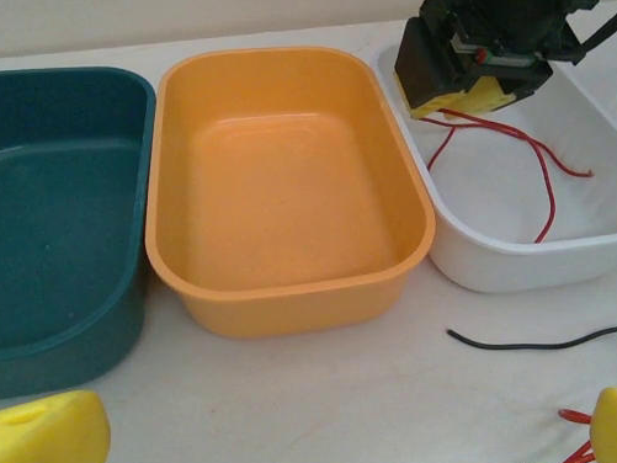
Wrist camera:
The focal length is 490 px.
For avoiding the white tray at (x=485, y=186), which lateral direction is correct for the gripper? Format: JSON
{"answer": "left"}
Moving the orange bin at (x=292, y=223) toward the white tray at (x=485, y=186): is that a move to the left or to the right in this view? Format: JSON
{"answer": "right"}
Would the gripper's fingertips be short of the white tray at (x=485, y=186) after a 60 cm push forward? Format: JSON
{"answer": false}
